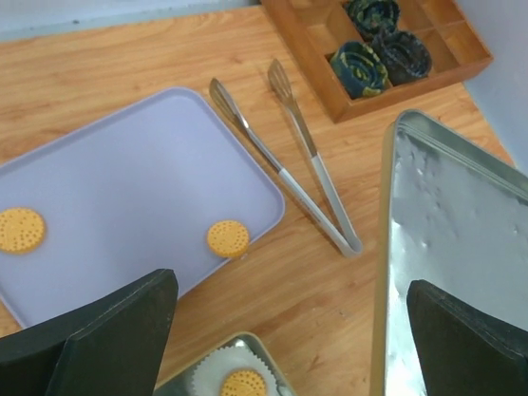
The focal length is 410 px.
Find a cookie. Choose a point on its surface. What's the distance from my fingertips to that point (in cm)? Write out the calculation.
Where the fingertips would meet: at (290, 283), depth ≈ 14.9 cm
Cookie: at (17, 230), depth ≈ 40.5 cm
Ahead = object depth - fingertip depth = 40.5 - 14.9 = 25.6 cm
Right of the fingertips ≈ -27.3 cm
Down from the fingertips ≈ -2.0 cm
Straight-line distance = √(ahead² + right² + down²) = √(25.6² + (-27.3)² + (-2.0)²) = 37.5 cm
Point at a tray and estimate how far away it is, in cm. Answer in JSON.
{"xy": [132, 182], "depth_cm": 46.7}
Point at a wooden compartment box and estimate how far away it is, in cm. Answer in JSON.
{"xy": [313, 24], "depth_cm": 64.3}
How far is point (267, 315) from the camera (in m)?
0.473
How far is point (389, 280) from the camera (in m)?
0.190
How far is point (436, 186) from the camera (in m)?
0.231
